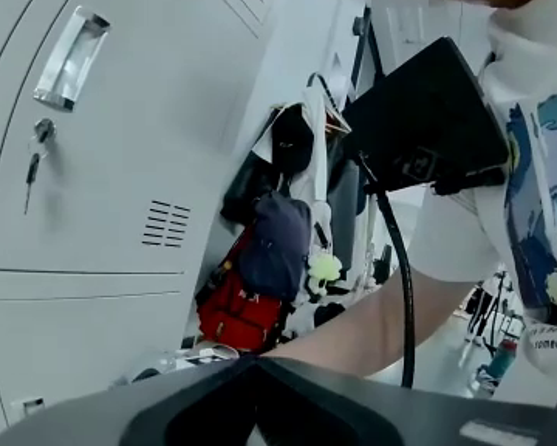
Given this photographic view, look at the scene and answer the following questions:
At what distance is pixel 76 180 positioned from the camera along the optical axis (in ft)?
0.59

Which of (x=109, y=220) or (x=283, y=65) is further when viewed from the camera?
(x=283, y=65)

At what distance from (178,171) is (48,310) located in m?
0.23

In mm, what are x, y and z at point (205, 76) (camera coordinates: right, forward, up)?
(-93, 279, 198)

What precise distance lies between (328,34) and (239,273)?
1736mm

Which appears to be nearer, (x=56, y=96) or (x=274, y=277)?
(x=56, y=96)

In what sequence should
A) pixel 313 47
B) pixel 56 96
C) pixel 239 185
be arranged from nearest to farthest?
pixel 56 96
pixel 239 185
pixel 313 47

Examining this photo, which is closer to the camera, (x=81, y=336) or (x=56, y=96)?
(x=56, y=96)

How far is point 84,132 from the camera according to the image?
0.18 metres

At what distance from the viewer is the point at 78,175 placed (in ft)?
0.59

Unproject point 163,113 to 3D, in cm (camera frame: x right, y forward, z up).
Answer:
(-13.2, 24.5, 13.2)

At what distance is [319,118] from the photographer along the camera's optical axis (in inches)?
33.63

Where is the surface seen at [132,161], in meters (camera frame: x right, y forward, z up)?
(-0.160, 0.228, 0.071)

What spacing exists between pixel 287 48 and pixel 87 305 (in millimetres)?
1382

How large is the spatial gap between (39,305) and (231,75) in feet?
1.26

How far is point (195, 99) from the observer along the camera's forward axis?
0.28 m

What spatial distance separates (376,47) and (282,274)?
4.46 m

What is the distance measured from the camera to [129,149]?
22.1 cm

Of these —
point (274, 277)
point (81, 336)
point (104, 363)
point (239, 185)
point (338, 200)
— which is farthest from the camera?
point (338, 200)

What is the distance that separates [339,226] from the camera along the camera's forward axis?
1057 mm

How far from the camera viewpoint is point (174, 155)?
0.27 m

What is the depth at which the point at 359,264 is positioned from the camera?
1130mm

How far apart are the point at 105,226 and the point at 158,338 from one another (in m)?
0.20
